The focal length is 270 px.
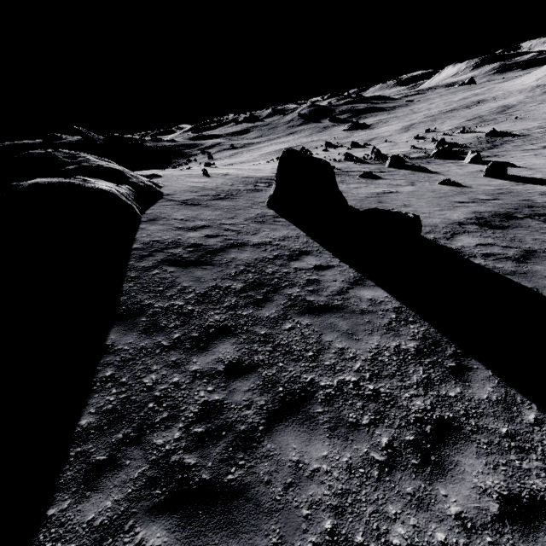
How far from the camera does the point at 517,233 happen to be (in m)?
10.1

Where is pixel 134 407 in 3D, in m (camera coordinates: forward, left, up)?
(4.44, 2.25, -2.18)

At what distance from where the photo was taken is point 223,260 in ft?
27.2

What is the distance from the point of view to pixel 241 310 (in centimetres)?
636

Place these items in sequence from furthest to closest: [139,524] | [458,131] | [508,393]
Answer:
[458,131] → [508,393] → [139,524]

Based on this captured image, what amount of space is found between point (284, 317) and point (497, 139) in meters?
46.5

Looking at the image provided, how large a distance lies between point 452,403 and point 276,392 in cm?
283

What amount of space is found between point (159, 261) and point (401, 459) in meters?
7.39

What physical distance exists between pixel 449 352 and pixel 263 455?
12.9 ft

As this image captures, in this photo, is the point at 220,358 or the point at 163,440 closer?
the point at 163,440

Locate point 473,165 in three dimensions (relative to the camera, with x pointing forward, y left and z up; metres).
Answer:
(25.73, -18.94, 10.17)

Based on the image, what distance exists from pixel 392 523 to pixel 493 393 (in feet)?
9.04

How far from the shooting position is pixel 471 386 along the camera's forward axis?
4.63 metres

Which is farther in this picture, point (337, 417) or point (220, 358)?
point (220, 358)

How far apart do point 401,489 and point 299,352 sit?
2488 mm

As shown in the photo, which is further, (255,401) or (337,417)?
(255,401)

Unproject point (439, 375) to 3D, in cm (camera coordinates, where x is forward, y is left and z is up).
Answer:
(482, -294, -181)

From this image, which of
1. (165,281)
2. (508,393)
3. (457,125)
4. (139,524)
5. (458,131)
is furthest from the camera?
(457,125)

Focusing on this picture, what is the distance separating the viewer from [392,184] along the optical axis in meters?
18.6

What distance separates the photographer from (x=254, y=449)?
3910mm

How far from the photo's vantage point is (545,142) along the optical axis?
30969mm

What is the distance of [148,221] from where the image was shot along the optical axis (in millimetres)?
10820

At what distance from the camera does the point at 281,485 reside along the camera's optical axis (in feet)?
11.6
